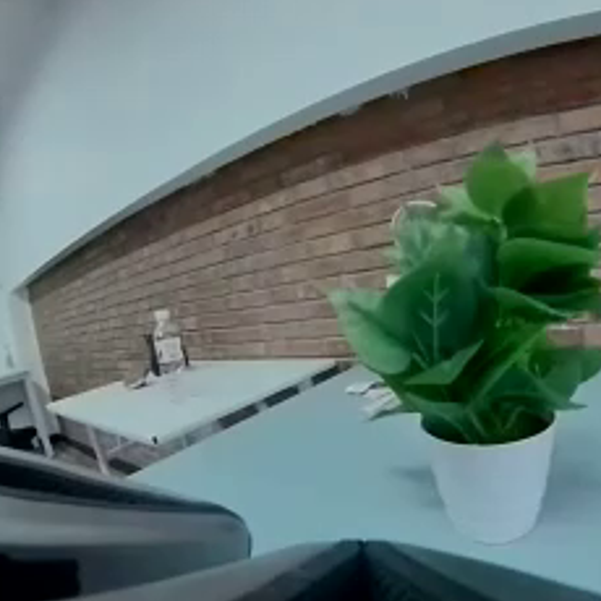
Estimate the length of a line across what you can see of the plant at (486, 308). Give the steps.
True span ~ 16.8 cm
Endpoints: (381, 382), (598, 231)
Span in the image = sqrt((598 - 381)**2 + (382 - 231)**2) = 264 px
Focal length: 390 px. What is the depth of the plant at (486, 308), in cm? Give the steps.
Depth = focal length * true span / span in the image = 390 * 16.8 / 264 = 24.8 cm
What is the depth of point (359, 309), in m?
0.27
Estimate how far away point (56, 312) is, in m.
2.35
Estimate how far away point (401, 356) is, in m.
0.26
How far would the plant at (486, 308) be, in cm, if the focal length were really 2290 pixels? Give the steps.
Depth = focal length * true span / span in the image = 2290 * 16.8 / 264 = 145.7 cm
